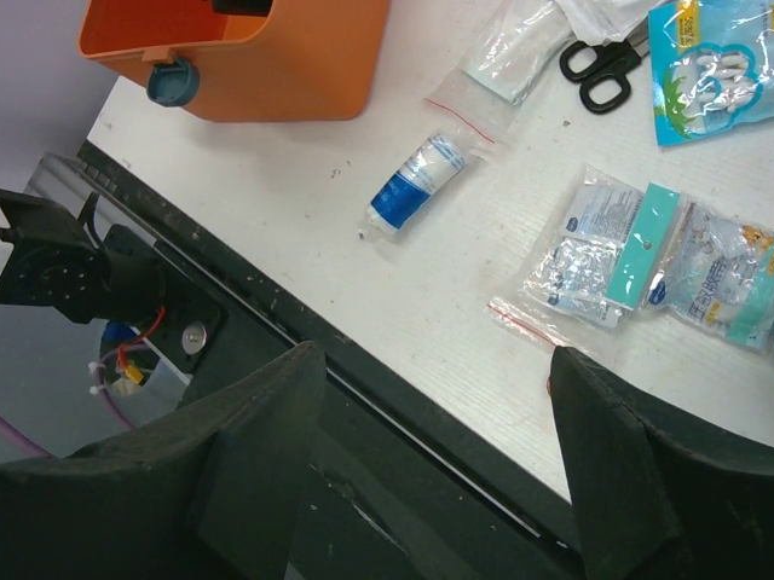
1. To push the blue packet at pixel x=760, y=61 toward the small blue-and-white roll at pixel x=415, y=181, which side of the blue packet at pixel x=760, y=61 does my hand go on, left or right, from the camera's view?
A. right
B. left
A. right
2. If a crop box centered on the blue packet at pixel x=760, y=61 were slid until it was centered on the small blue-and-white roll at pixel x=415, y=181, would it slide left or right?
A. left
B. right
A. left
